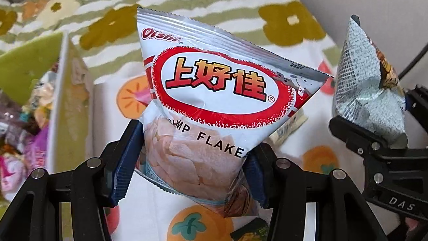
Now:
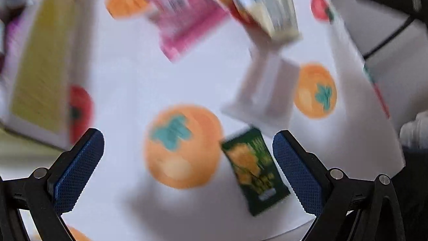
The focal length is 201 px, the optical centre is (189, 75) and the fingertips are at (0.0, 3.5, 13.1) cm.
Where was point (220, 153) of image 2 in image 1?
out of view
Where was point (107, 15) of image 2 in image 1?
[119, 115]
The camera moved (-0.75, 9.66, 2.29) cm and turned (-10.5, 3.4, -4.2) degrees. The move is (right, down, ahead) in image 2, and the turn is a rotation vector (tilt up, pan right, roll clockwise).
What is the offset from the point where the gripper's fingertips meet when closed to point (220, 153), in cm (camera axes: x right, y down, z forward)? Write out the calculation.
Same point in image 1: out of view, so can't triangulate
Estimated depth: about 21.4 cm
Right of the camera: about 3.5 cm
Down from the camera: about 8.7 cm
From the fingertips = (right, down, depth) - fingertips = (3.5, 8.7, 21.4) - (0.0, 3.5, 13.1) = (3.5, 5.2, 8.3) cm
Between the fingers? no
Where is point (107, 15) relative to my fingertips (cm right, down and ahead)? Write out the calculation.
Same point in image 1: (119, 115)
Lens distortion: too large to triangulate
Estimated depth: about 30.2 cm
Right of the camera: about -13.5 cm
Down from the camera: about -9.9 cm
From the fingertips = (right, down, depth) - fingertips = (-13.5, -9.9, 30.2) - (0.0, 3.5, 13.1) = (-13.5, -13.4, 17.1) cm
Between the fingers? no
